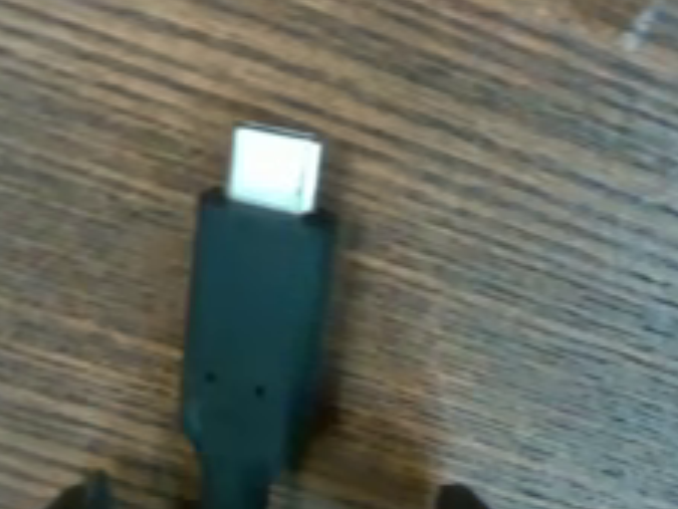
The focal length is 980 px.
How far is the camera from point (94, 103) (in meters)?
0.084

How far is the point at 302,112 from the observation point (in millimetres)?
86

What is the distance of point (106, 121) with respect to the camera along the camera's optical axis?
0.084 meters

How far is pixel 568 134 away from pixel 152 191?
0.038 metres

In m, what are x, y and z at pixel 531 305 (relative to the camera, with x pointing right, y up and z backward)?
(0.018, -0.005, -0.096)

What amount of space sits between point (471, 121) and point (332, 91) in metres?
0.013

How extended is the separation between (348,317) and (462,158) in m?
0.018

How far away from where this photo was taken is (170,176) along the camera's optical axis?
8.7 cm

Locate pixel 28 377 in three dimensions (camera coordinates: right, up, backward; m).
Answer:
(-0.029, -0.012, -0.092)

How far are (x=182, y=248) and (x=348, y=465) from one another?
0.092 feet

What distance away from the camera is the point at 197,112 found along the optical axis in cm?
8.5

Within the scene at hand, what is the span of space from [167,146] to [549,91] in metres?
0.035

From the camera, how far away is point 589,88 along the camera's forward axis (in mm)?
89

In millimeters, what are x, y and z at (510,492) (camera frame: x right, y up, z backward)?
(17, -24, -103)

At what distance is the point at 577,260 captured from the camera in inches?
3.74

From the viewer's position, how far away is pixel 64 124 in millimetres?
84

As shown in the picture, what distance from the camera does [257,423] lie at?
0.298 ft
